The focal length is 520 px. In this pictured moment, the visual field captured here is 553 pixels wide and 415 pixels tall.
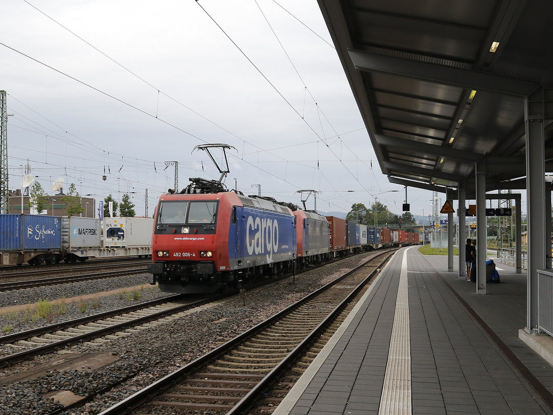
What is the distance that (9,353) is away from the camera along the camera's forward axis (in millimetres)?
7604

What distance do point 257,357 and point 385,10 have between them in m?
5.19

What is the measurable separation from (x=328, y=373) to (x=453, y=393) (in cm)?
138

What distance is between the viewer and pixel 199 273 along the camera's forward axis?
1286cm

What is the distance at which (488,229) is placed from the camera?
260 ft

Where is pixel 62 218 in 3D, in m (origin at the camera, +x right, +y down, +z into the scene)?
(-11.97, 0.63, 29.32)

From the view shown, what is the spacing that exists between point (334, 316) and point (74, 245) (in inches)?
917

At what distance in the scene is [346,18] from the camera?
7.43m

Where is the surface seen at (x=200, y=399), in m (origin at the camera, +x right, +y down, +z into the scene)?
(-0.81, 2.03, 5.52)

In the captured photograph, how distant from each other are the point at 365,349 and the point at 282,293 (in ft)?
27.8

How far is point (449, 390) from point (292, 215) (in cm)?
1690

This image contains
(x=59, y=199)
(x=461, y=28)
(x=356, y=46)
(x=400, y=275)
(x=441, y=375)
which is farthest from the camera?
(x=59, y=199)

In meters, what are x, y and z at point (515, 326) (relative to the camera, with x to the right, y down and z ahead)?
(4.07, 2.02, 8.83)

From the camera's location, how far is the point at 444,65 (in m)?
8.13

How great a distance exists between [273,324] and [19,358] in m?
4.54

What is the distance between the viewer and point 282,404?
4820 millimetres

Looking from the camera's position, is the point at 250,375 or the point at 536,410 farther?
the point at 250,375

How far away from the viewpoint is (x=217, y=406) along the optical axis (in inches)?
207

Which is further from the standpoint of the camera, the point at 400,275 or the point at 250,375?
the point at 400,275

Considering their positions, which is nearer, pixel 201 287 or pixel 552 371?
pixel 552 371

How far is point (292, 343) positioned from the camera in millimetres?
8411

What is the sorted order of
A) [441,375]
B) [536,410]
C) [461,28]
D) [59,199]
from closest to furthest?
[536,410] → [441,375] → [461,28] → [59,199]

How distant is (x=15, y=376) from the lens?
20.7 feet
